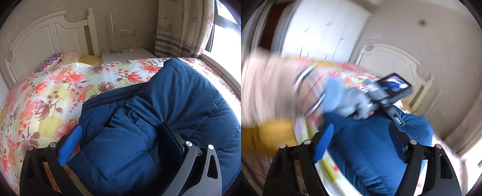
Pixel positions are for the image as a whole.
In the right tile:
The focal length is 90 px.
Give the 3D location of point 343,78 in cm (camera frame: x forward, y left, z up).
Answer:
(44.2, 9.4, 10.1)

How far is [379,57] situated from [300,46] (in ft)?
4.786

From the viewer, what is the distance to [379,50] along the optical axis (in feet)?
4.626

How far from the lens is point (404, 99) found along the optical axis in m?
1.163

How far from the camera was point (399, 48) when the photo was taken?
118.5cm

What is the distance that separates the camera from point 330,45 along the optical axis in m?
1.543

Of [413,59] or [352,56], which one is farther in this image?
[352,56]

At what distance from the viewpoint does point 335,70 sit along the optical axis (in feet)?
1.677

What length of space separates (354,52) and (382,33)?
2.560ft

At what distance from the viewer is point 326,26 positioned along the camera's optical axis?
49.42 inches

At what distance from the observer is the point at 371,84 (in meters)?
0.227

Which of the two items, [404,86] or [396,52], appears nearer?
[404,86]

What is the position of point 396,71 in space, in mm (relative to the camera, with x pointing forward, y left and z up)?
(1229, -489, 399)

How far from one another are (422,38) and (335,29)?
1.552 meters

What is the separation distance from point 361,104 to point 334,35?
185.4 cm

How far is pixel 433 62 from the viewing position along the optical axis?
86.5cm

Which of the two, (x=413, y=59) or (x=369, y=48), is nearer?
(x=413, y=59)
